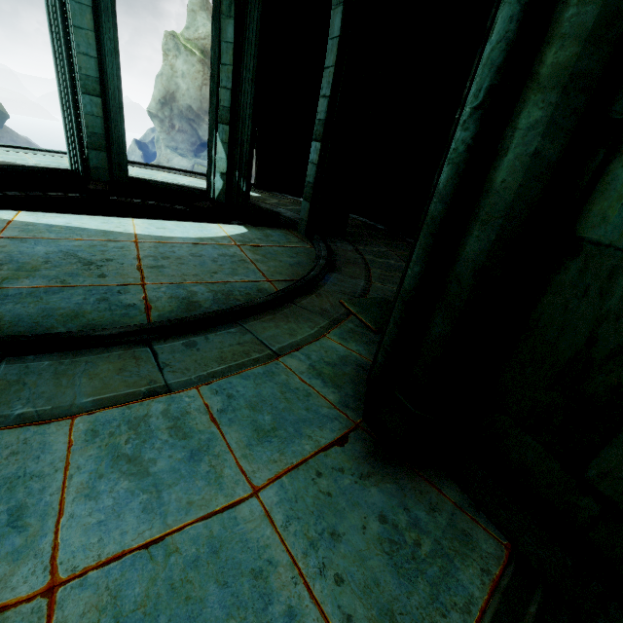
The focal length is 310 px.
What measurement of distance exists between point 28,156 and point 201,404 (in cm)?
1161

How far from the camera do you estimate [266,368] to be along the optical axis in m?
2.69

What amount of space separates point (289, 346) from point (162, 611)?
2.04m

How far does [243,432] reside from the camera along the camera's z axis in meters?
2.06

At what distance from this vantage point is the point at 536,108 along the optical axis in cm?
137

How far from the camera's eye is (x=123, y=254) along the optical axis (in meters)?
4.39

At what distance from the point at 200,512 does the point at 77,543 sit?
1.69 ft

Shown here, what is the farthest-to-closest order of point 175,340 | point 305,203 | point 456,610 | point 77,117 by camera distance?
point 77,117 → point 305,203 → point 175,340 → point 456,610

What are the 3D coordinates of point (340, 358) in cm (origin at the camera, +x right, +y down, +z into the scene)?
(28, 46, 303)

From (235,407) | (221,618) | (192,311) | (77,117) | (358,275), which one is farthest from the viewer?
(77,117)

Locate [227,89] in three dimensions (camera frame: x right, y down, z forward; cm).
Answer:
(-208, -551, 771)

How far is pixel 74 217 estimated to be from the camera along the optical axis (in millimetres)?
5383

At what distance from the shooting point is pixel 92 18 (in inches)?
273

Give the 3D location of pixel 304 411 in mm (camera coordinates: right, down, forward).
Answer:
(-55, 747, 2332)

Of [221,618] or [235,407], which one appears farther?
[235,407]

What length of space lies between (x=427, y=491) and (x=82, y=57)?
10.5 m

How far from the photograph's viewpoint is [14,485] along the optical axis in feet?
5.05

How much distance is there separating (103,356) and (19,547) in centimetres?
134

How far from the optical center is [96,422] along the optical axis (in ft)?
6.31

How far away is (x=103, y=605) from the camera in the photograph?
4.02 ft

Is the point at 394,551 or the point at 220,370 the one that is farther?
the point at 220,370

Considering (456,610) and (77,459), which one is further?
(77,459)

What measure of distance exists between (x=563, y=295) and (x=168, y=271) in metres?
4.16
